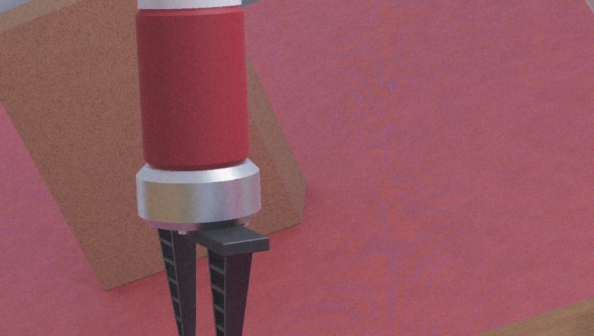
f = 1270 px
Is it pixel (68, 11) or pixel (189, 182) that's farther from the camera?
It would be pixel (68, 11).
Taking depth into account, what's the distance between pixel (247, 68) and pixel (309, 17)?
Around 1.68 m.
Distance between pixel (389, 46) and pixel (224, 243) please
Around 3.70 m.
Order pixel (247, 68) and pixel (248, 14) by distance to the camera: which is closest?
I'd say pixel (247, 68).
Depth to pixel (389, 46), please.
About 4.21 m.
How much depth separates pixel (224, 243) from pixel (309, 17)?
Estimated 4.35 m.
distance pixel (248, 14) and pixel (68, 11)
Estimated: 2.31 m.
